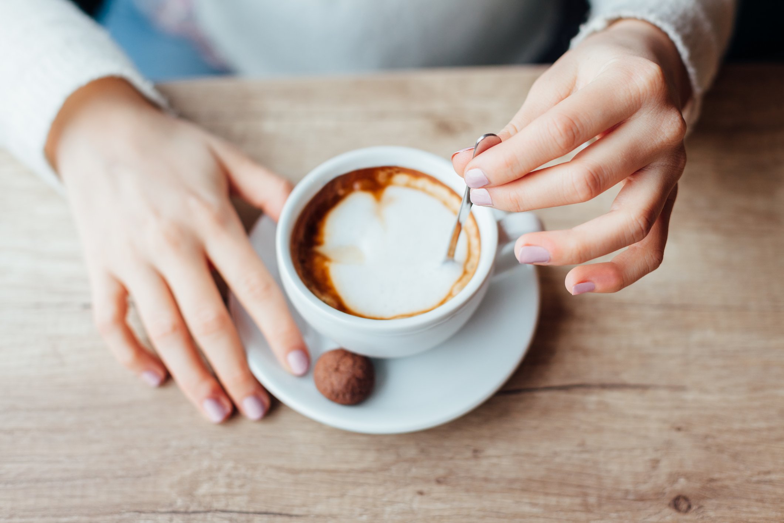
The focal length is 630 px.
### Width of the white coffee cup please. A rough figure will do.
10 centimetres

### How far off is the white saucer from whoever took this picture? A rough figure will do.
31 centimetres

### What's the grasp width for the chocolate truffle? A rough figure will do.
3 centimetres

### From the camera, how far is the metal spoon at 467,195? A rough figure will do.
28 centimetres

### What's the range from the camera to the chocolate truffle? A rough figure will do.
29 centimetres

### Can I get the width of the white saucer? A rough figure will do.
14 centimetres

